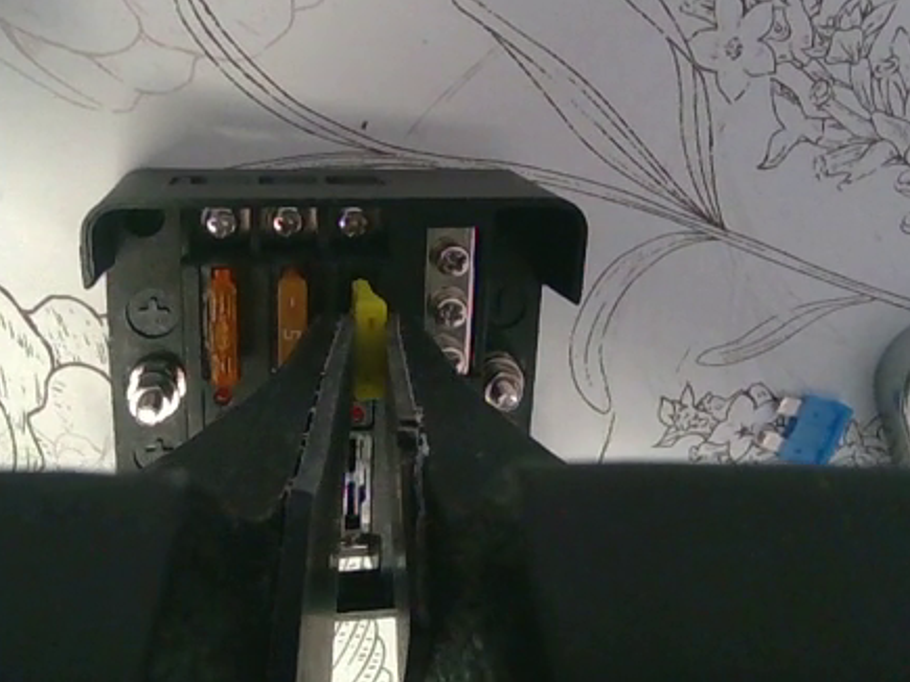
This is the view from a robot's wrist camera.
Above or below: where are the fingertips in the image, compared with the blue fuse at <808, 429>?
Above.
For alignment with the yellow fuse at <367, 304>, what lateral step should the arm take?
Right: 0.3 centimetres.
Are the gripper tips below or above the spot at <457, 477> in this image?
Above.
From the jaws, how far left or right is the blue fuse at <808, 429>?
Right: 11.2 centimetres.
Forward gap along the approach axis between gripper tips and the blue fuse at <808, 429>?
Approx. 1.2 centimetres.
